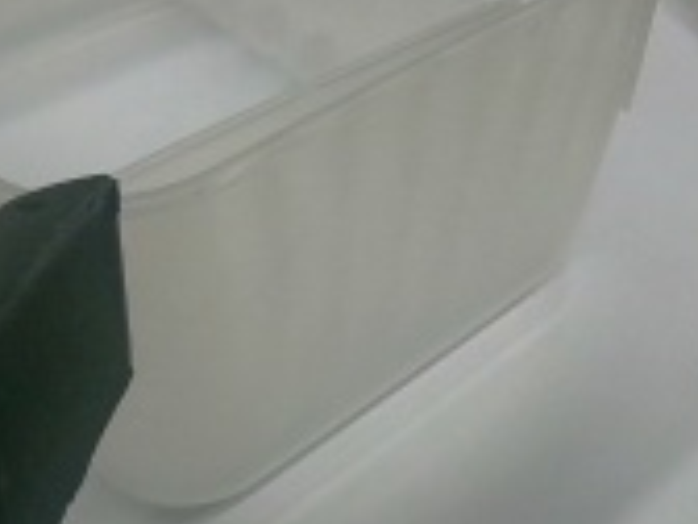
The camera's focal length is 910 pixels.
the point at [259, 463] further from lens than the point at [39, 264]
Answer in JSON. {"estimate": true}
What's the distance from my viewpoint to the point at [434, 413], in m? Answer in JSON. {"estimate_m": 0.200}
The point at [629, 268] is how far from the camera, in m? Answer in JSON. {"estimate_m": 0.234}
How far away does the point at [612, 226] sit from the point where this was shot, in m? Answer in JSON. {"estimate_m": 0.245}
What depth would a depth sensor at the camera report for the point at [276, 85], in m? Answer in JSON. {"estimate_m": 0.294}
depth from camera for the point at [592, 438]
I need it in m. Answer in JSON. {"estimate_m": 0.195}
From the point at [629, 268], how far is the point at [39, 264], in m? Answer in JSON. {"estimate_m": 0.181}
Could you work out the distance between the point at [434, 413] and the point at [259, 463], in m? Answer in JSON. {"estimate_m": 0.043}
